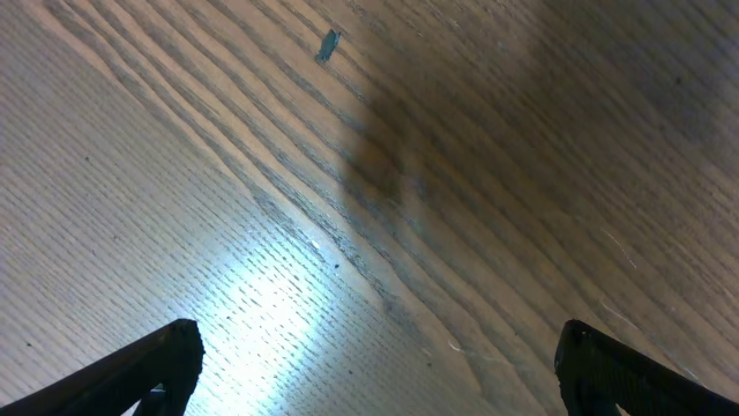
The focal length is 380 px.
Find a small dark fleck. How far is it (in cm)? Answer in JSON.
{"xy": [329, 44], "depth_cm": 16.4}
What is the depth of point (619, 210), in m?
0.168
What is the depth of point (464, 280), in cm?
17.6
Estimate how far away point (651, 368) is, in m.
0.065
